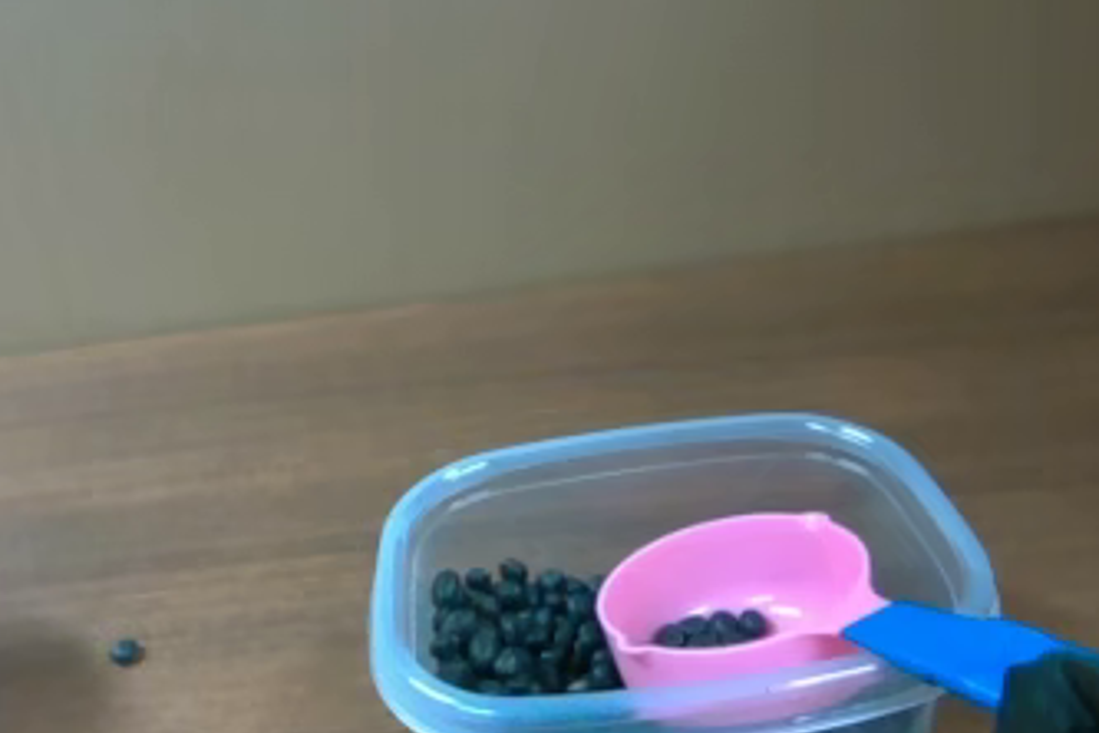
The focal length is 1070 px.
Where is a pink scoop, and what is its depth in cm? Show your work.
Position in the image: (783, 566)
Edges: (599, 619), (869, 574)
Size in pixels = √((869 − 599)² + (619 − 574)²) = 274 px
Real size ≈ 7.7 cm
Distance = focal length × real size ÷ size in pixels = 1070 × 7.7 ÷ 274 = 30.1 cm
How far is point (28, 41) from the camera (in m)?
0.56
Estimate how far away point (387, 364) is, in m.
0.57
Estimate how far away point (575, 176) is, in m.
0.61
